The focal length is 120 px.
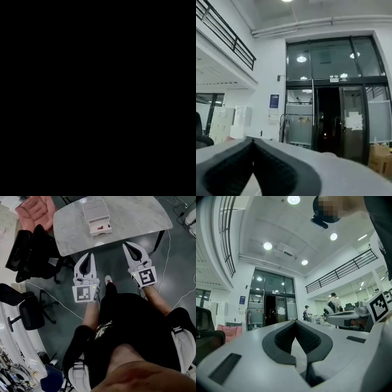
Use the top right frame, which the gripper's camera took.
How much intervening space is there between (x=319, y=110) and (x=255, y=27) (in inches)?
169.29

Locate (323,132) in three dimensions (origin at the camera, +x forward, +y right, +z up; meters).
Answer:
(3.968, 0.974, -1.098)

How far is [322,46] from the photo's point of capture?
4.651 metres

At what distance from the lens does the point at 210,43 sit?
1845 mm

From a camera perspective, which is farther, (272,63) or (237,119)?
(272,63)

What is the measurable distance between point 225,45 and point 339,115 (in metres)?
3.970

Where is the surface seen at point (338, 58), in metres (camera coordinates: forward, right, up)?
(4.465, 1.737, 1.439)

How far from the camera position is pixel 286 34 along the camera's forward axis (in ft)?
14.991

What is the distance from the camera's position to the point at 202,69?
289.3 cm

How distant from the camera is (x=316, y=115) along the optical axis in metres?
4.049

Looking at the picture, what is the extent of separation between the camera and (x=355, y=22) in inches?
163.18

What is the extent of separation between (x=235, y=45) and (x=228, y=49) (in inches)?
29.70

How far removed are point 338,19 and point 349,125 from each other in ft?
12.134

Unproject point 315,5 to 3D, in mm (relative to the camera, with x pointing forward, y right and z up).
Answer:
(4191, 1173, 3764)

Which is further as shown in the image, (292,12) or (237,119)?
(292,12)

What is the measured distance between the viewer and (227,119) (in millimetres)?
3513

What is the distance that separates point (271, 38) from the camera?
4.624 metres

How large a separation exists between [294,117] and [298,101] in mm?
586

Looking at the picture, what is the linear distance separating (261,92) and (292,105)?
3.881 ft

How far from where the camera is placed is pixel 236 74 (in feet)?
9.381

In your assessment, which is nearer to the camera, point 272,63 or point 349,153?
point 349,153
